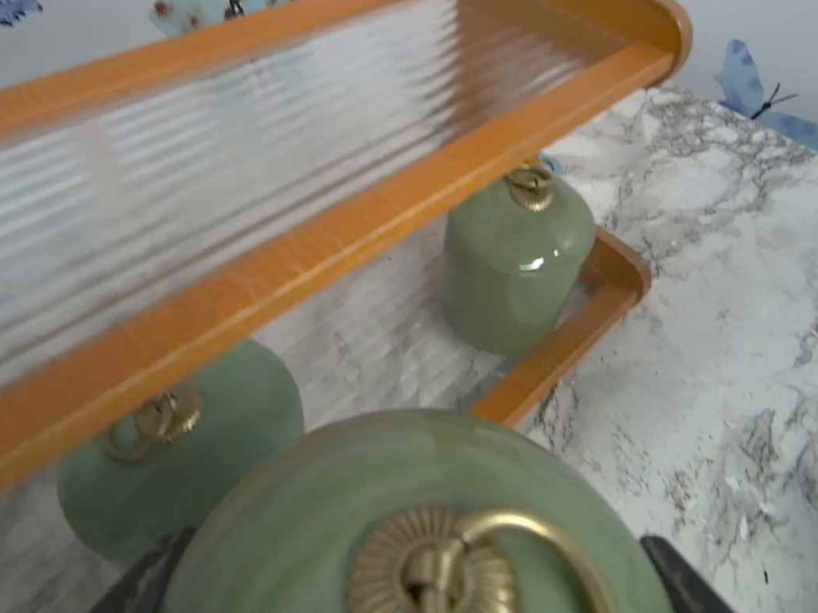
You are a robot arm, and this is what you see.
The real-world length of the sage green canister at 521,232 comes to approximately 0.098 m.
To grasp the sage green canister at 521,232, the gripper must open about 0.070 m.
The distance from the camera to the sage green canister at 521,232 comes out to 0.260 m.
